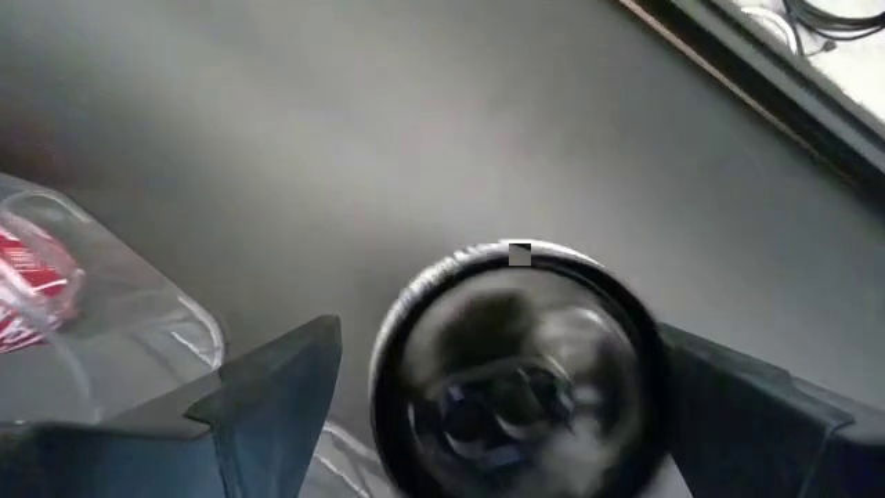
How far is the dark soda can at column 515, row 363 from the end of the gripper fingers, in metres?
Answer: 0.036 m
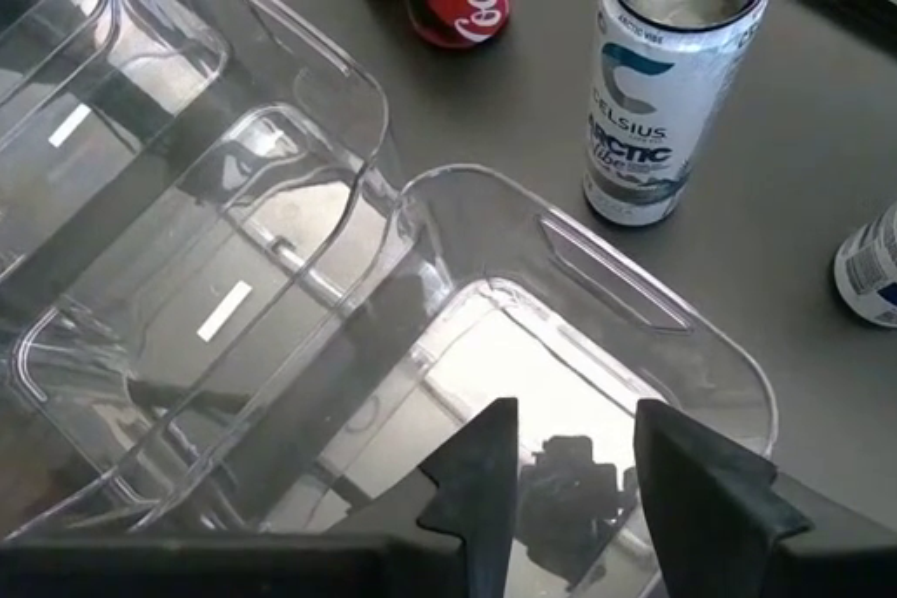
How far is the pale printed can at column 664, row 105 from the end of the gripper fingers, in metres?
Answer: 0.147 m
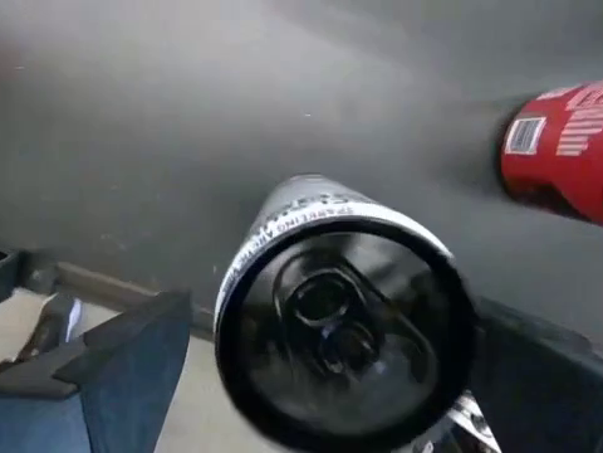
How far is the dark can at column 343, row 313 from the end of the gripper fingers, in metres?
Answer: 0.025 m
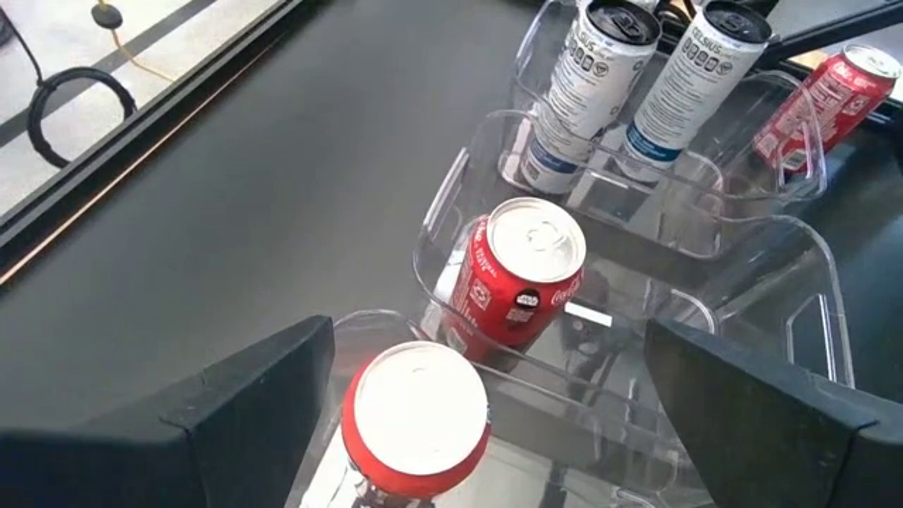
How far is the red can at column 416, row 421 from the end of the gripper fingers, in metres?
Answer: 0.092 m
